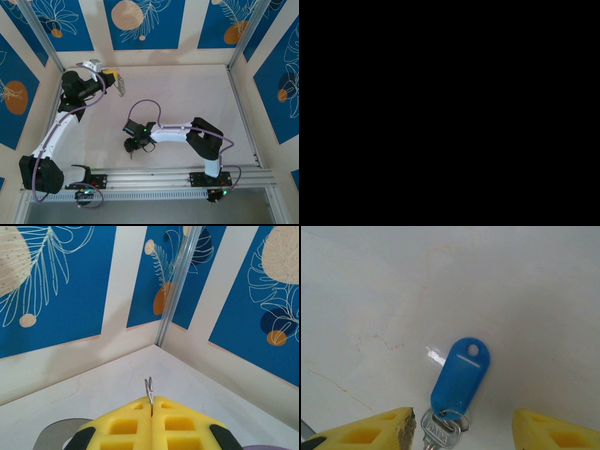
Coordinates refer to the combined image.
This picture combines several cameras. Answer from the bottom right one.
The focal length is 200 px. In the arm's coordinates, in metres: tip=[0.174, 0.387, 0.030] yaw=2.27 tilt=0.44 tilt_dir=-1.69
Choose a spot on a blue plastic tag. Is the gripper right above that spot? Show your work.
Blue plastic tag: at (461, 377)
Where the gripper would land: (470, 408)
Error right in the image: about -0.004 m
Error up in the image: about 0.017 m
Image right, in the arm's axes = (cos(yaw), sin(yaw)) = (cos(2.27), sin(2.27)) = (-0.644, 0.765)
Image up, in the arm's axes = (-sin(yaw), cos(yaw)) = (-0.765, -0.644)
Move = error right * image right + error up * image up = -0.004 * (-0.644, 0.765) + 0.017 * (-0.765, -0.644) = (-0.010, -0.014) m
New position = tip + move = (0.174, 0.387) + (-0.010, -0.014) = (0.164, 0.373) m
Length of the move = sqrt((-0.010)^2 + (-0.014)^2) = 0.017 m
Lined up (within 0.02 m)? 0.017 < 0.02, so yes
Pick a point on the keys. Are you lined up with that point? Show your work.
Keys: at (437, 435)
Where the gripper would land: (470, 408)
Error right in the image: about -0.021 m
Error up in the image: about -0.022 m
Image right, in the arm's axes = (cos(yaw), sin(yaw)) = (cos(2.27), sin(2.27)) = (-0.644, 0.765)
Image up, in the arm's axes = (-sin(yaw), cos(yaw)) = (-0.765, -0.644)
Move = error right * image right + error up * image up = -0.021 * (-0.644, 0.765) + (-0.022) * (-0.765, -0.644) = (0.030, -0.002) m
New position = tip + move = (0.174, 0.387) + (0.030, -0.002) = (0.204, 0.385) m
Length of the move = sqrt(0.030^2 + (-0.002)^2) = 0.030 m
Lined up (within 0.02 m)? 0.030 >= 0.02, so no
